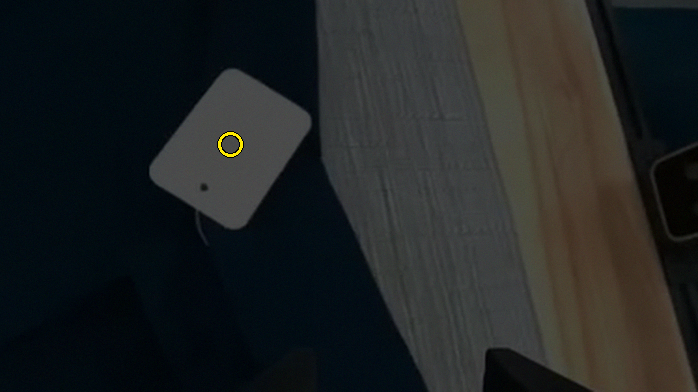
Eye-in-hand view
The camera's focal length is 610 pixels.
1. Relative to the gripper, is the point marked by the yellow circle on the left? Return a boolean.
true
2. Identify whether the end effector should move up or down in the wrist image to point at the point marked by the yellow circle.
up
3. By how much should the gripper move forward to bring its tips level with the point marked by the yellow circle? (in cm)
12.0 cm
